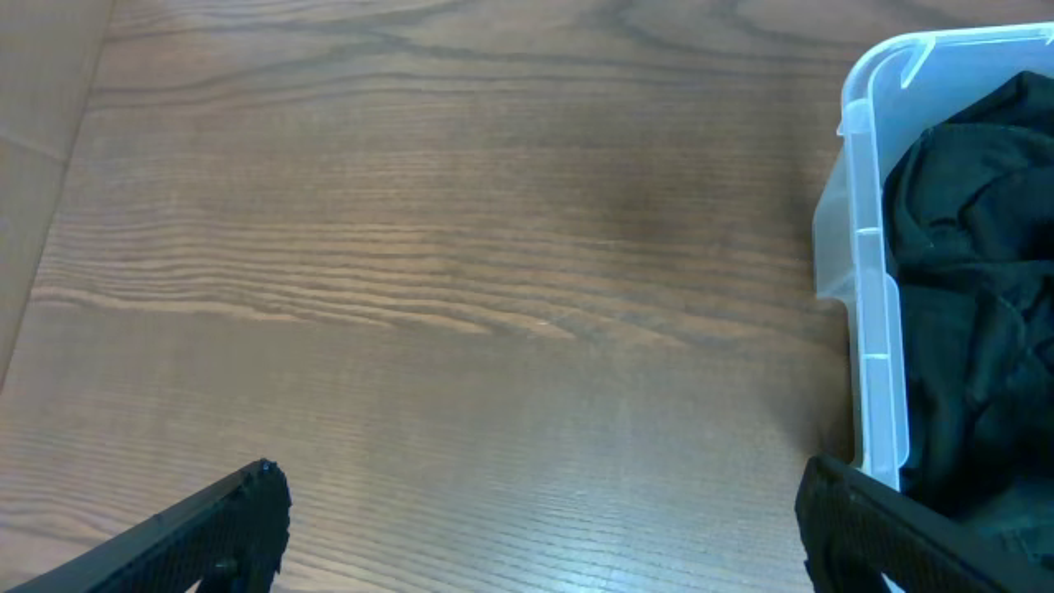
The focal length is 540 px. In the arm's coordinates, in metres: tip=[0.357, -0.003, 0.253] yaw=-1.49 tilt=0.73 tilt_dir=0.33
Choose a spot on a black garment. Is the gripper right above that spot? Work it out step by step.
Black garment: pixel (972, 180)
Spot straight below the gripper: (614, 448)
Error right in the image ≈ 0.179 m
Error up in the image ≈ 0.128 m
Image right, in the arm's axes = (cos(yaw), sin(yaw)) = (cos(-1.49), sin(-1.49)) = (0.081, -0.997)
Image up, in the arm's axes = (-sin(yaw), cos(yaw)) = (0.997, 0.081)
Move = error right × image right + error up × image up = 0.179 × (0.081, -0.997) + 0.128 × (0.997, 0.081) = (0.142, -0.168) m
Target = tip + move = (0.357, -0.003) + (0.142, -0.168) = (0.499, -0.171) m
Length of the move = √(0.142² + (-0.168)²) = 0.220 m
Lined up (within 0.02 m)? 0.220 ≥ 0.02, so no
